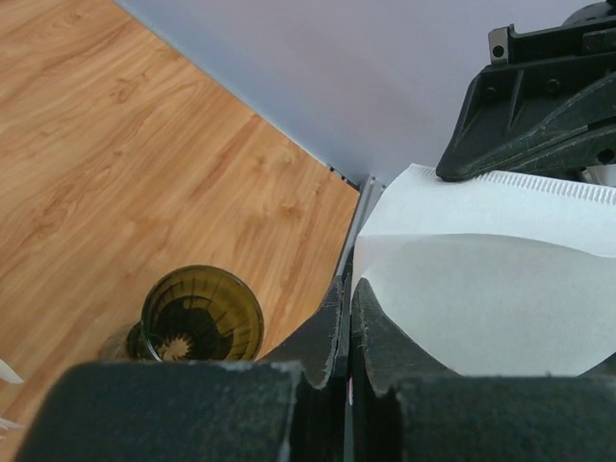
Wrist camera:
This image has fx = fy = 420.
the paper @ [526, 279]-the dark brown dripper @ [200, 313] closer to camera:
the paper
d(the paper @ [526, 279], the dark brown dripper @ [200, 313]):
0.34 m
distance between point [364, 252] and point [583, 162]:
0.12 m
